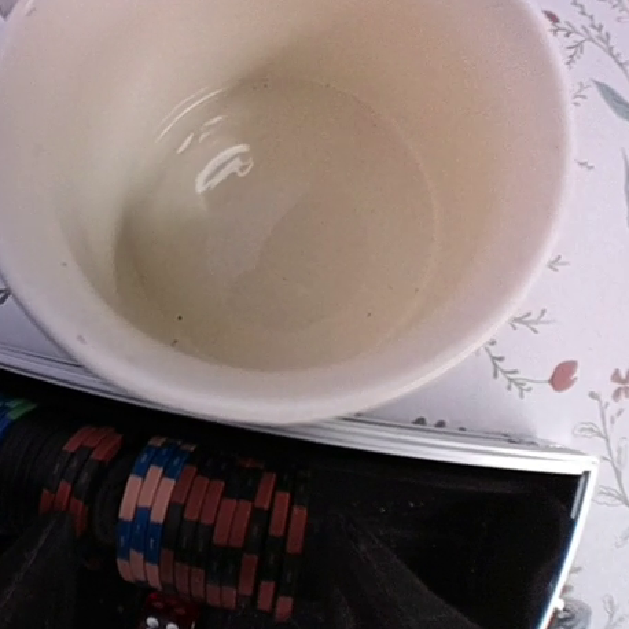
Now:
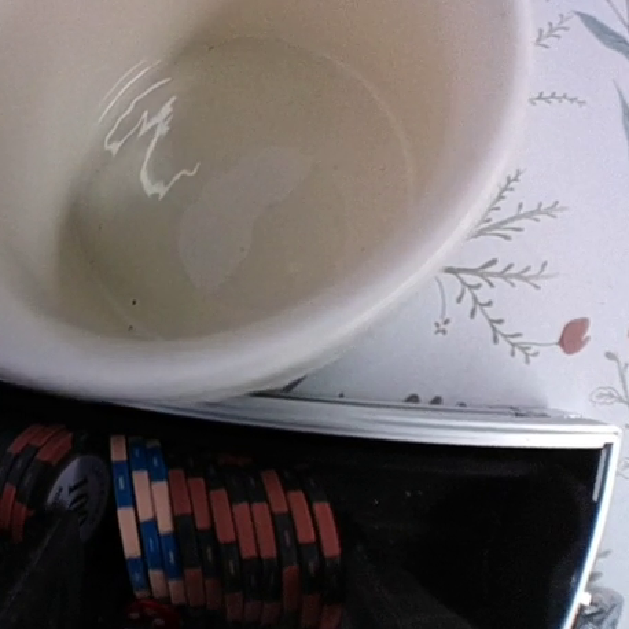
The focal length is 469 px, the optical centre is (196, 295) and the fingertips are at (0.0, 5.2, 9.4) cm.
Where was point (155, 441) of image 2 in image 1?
[192, 446]
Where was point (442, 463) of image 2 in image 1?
[441, 478]
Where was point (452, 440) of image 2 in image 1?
[450, 458]
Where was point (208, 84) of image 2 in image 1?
[261, 117]
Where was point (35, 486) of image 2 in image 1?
[90, 484]
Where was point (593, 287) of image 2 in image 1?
[584, 335]
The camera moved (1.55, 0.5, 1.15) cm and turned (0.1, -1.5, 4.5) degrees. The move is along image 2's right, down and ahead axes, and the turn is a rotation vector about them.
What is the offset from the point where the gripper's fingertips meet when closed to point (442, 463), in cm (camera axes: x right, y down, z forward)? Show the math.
Same point in image 1: (441, 478)
Lens distortion: too large to triangulate
Depth ≈ 8.1 cm
Right of the camera ≈ 4.9 cm
Down from the camera ≈ 3.4 cm
Offset = (right, down, depth) − fingertips = (4.9, 3.4, 8.1) − (0.0, 5.2, 9.4) = (4.9, -1.8, -1.3) cm
Between the fingers? no
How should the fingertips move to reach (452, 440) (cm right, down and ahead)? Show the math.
Same point in image 1: (450, 458)
Lens distortion: too large to triangulate
Depth ≈ 7.9 cm
Right of the camera ≈ 4.9 cm
Down from the camera ≈ 2.8 cm
Offset = (right, down, depth) − fingertips = (4.9, 2.8, 7.9) − (0.0, 5.2, 9.4) = (4.9, -2.4, -1.5) cm
Between the fingers? no
